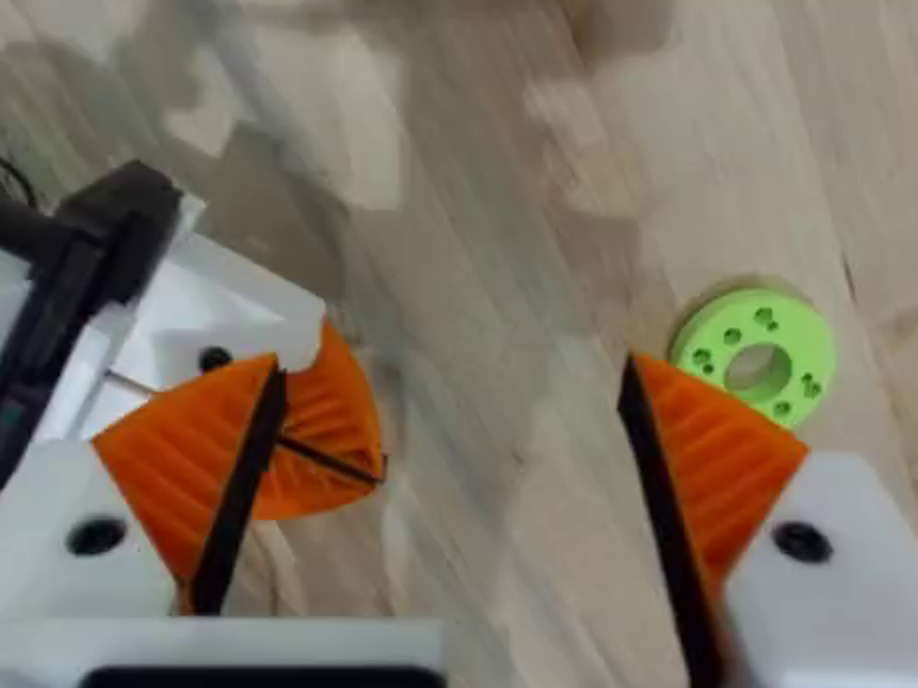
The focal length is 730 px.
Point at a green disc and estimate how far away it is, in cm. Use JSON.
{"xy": [755, 341], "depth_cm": 39.4}
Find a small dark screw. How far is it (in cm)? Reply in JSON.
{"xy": [803, 543], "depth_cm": 11.5}
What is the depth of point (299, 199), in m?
0.38
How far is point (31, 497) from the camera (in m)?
0.12
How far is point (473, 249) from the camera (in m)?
0.39
